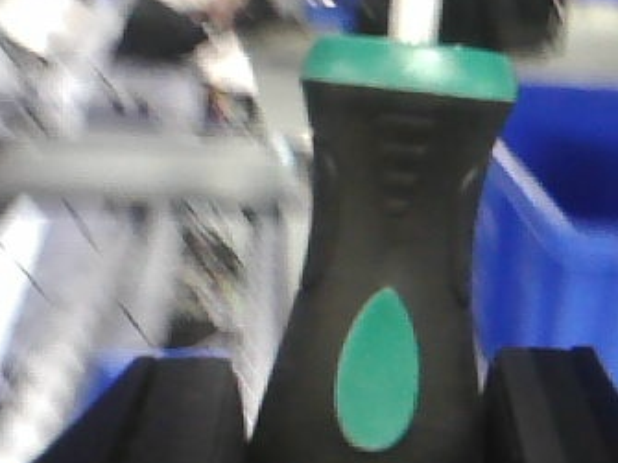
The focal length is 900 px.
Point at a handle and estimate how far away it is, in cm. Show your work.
Position in the image: (366, 451)
Edges: (281, 349), (472, 363)
Size in the image = sqrt((472 - 281)^2 + (363 - 349)^2) = 192 px
Actual size: about 2.2 cm
Distance = focal length * actual size / size in the image = 900 * 2.2 / 192 = 10.3 cm
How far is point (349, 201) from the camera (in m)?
0.11
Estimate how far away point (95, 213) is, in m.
0.98
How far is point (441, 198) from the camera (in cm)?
10.7
